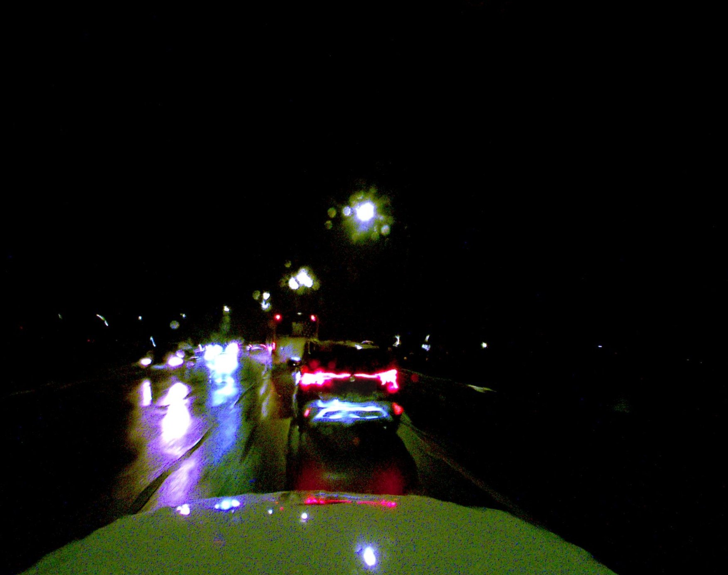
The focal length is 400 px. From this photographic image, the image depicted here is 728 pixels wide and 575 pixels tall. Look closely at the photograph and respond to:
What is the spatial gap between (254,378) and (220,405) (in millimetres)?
6998

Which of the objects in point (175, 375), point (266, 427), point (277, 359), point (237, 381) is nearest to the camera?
point (266, 427)

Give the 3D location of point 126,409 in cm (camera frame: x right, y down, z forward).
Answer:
(-532, 267, 821)

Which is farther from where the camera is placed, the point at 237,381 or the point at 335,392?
the point at 237,381

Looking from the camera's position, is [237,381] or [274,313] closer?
[237,381]

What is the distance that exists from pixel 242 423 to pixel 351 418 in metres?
2.58

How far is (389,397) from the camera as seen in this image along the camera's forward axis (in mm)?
5861

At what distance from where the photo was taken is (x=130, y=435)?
5843 mm

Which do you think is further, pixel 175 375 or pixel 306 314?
pixel 306 314

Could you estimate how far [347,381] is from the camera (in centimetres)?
579

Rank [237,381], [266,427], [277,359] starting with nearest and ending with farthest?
[266,427]
[237,381]
[277,359]

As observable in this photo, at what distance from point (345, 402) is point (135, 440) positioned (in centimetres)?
331

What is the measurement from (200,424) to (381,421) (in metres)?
3.46

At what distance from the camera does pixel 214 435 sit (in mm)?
6061

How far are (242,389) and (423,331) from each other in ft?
48.8

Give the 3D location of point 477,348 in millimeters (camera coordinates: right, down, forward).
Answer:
(5869, 3171, 21954)

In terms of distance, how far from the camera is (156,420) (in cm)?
717

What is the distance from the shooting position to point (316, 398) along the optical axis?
18.7ft

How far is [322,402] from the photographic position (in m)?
5.69

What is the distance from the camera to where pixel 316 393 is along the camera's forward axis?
5.66m

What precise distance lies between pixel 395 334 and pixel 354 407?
1213 mm

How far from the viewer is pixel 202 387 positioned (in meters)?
12.4

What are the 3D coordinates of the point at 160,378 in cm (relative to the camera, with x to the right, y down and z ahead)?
(-902, 395, 1666)
